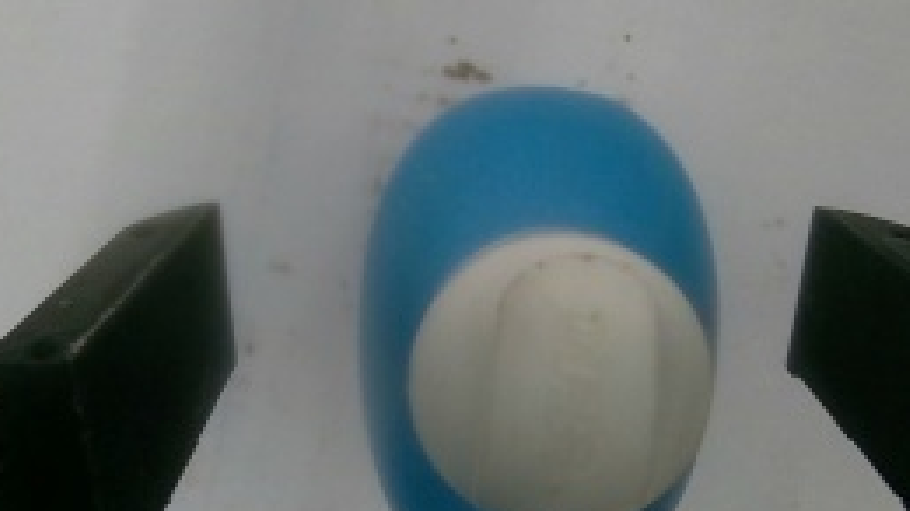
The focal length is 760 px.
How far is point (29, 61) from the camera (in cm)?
27.0
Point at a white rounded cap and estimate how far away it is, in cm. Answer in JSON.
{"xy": [558, 390], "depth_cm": 7.3}
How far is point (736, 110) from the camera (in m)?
0.261
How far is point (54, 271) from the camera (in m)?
0.277
